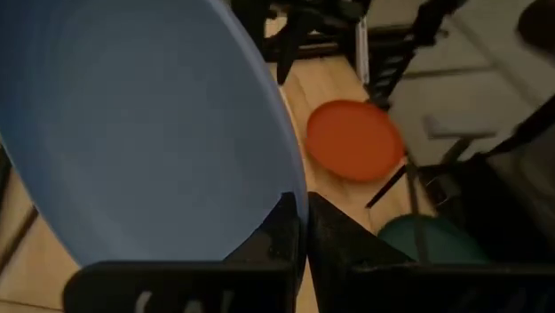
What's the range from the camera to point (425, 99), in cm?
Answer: 199.8 centimetres.
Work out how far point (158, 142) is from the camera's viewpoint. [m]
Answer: 0.139 metres.
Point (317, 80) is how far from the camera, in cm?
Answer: 70.5 centimetres.
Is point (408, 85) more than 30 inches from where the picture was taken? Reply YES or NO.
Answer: YES.
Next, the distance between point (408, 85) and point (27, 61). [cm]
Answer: 224.4 centimetres.
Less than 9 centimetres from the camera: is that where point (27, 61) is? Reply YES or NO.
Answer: NO.
